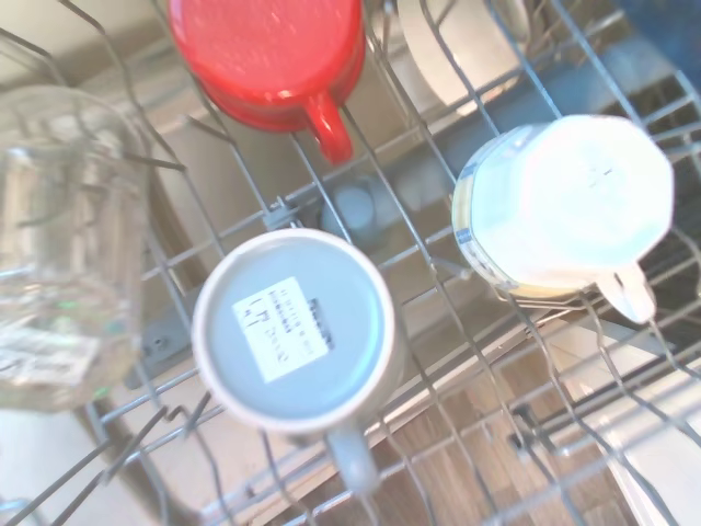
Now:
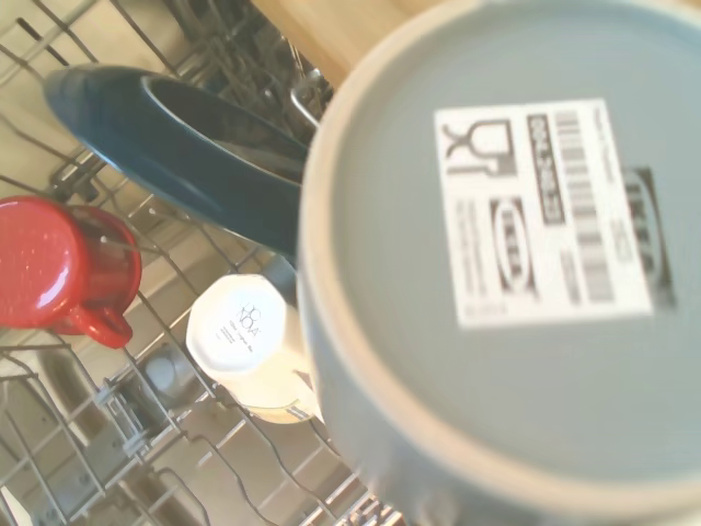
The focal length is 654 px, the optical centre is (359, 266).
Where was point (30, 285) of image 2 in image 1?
[272, 41]
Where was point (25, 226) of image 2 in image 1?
out of view
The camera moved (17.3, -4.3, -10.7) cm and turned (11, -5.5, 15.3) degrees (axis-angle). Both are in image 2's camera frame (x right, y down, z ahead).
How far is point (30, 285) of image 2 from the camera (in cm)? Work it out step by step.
Match in image 1: (272, 41)
Lens distortion: small
With the camera's turn undone = (272, 41) rotated by (-11, 5.5, -15.3) degrees = (300, 195)
Shift in x = 300 - 30 = 270 px
Pixels from centre = 300 - 359 = -59 px
Depth = (focal length · move right - pixels from centre · move ahead) / shift = (654 · 17.3 - (-59) · (-10.7)) / 270 = (11314.2 - 631.3) / 270 = 10682.9 / 270 = 39.6 cm
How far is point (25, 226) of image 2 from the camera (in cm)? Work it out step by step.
Match in image 1: out of view, so can't triangulate
Estimated depth ≈ 40.8 cm
